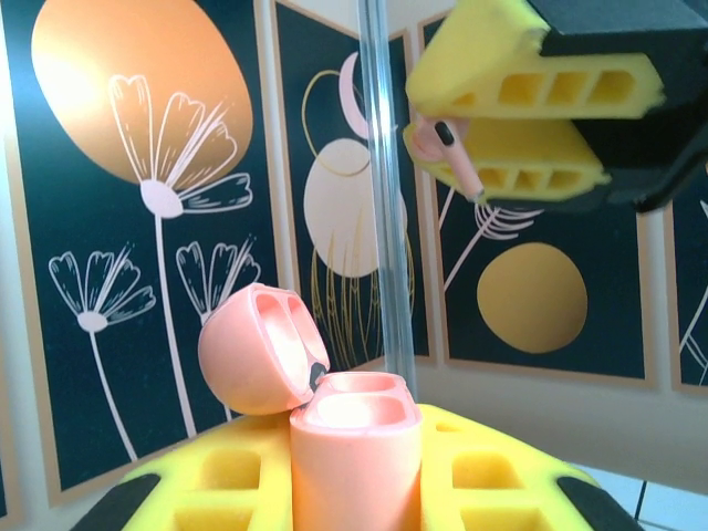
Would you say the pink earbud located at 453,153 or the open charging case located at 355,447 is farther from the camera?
The pink earbud

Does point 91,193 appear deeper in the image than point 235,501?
Yes

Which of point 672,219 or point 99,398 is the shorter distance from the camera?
Point 99,398

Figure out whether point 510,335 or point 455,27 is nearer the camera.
Point 455,27

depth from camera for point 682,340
58.6 cm

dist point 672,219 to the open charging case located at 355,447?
68.0 cm

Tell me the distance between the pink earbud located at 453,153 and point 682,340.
63.5 cm

